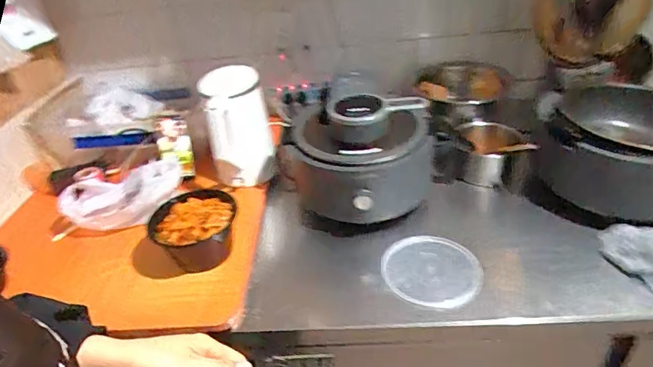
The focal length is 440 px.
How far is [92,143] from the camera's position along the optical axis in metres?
1.136

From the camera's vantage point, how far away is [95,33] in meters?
1.432

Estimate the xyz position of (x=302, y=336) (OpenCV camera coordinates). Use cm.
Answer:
(-4.2, 26.5, 75.7)

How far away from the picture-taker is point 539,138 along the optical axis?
914mm

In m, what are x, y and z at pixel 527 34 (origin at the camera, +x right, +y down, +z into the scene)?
(0.513, -0.379, 1.116)

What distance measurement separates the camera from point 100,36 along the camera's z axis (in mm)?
1431

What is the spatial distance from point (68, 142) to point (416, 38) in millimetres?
1008

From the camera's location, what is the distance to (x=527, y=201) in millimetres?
976

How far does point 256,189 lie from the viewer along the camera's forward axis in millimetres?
1070

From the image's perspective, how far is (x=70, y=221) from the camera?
0.976 meters

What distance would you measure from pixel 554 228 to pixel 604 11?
0.496 meters

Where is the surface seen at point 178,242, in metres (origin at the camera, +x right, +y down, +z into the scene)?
(-0.277, 0.110, 0.820)

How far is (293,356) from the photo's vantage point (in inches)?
30.96

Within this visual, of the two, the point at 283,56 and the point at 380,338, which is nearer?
the point at 380,338

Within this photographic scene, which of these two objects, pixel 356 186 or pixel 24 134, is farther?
pixel 24 134

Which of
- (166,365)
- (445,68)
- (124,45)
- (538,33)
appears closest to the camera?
(166,365)

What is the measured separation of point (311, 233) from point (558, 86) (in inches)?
25.95

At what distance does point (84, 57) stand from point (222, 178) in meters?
0.755

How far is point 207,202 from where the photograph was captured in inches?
35.20

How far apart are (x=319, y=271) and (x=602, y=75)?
0.793 m

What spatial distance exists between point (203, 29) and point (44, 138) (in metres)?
0.528

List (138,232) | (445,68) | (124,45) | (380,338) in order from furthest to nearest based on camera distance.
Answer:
(124,45)
(445,68)
(138,232)
(380,338)

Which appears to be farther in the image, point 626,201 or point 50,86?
point 50,86
